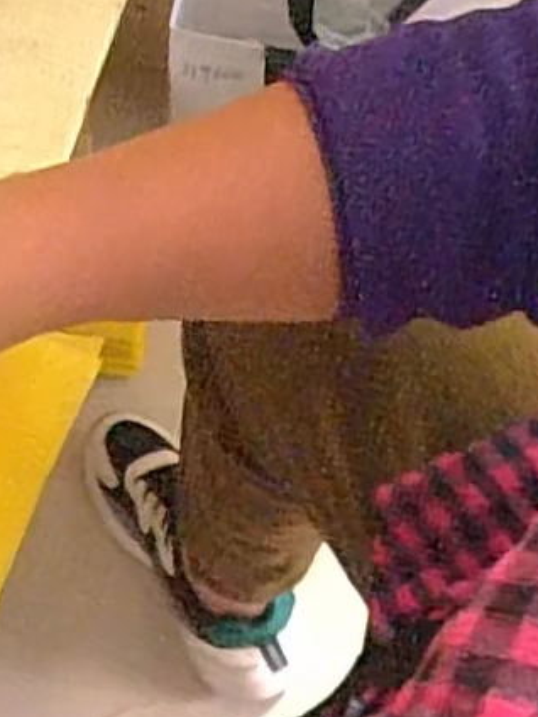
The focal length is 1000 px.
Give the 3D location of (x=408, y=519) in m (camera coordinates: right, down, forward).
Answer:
(0.059, 0.069, 0.448)

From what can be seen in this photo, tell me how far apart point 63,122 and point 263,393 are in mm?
194

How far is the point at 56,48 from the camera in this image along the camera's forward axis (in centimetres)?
58.9

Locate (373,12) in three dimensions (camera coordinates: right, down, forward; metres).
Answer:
(0.105, -0.356, 1.032)

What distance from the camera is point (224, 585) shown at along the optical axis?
717mm

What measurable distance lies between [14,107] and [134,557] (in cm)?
43.2

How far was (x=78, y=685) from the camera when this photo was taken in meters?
0.789

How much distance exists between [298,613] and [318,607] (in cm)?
1.6

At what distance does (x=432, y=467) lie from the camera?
44.0cm

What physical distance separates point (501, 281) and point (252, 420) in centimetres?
19.7

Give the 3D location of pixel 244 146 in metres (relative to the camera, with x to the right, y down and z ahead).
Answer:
(-0.008, -0.065, 0.301)

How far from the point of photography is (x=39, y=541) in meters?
0.839

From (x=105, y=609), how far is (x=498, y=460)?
48.0 centimetres

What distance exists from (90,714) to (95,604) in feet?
0.281

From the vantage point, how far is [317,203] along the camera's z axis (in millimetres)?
303

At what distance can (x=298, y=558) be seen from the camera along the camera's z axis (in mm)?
664

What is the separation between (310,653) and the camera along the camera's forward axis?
77.1 centimetres

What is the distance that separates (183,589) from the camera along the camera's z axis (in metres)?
0.741
